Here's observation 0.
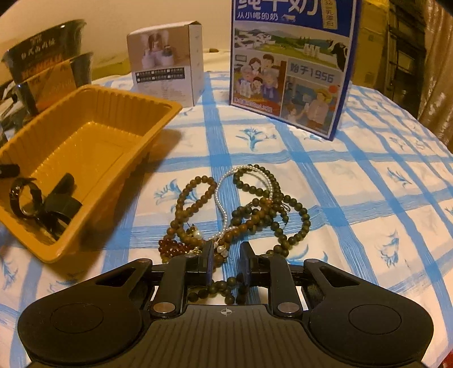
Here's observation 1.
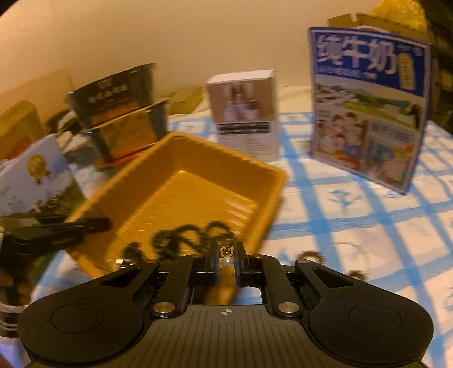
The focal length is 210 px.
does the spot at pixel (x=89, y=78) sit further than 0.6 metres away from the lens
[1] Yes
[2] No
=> [1] Yes
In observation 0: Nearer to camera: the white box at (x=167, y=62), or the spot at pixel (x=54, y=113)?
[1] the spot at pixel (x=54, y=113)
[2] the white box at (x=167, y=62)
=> [1] the spot at pixel (x=54, y=113)
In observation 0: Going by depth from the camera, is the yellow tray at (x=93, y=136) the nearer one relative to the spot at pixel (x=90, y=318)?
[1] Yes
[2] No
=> [2] No
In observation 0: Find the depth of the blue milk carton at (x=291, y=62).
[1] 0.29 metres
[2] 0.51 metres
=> [1] 0.29 metres
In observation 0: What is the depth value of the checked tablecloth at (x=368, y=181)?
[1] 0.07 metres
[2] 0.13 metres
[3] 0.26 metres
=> [3] 0.26 metres
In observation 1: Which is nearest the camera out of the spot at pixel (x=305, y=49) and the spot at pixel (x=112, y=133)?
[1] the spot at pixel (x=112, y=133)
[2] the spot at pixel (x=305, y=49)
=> [1] the spot at pixel (x=112, y=133)
